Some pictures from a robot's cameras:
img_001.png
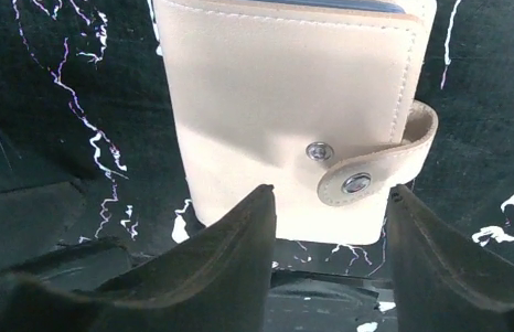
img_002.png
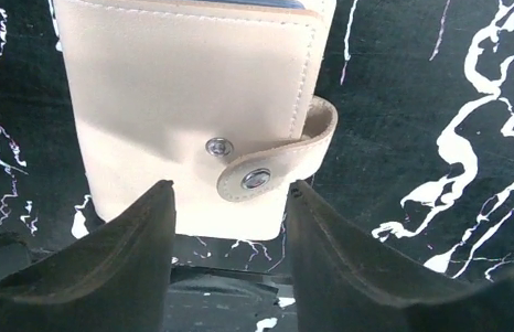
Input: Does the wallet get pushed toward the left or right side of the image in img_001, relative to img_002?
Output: right
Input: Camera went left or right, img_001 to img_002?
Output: right
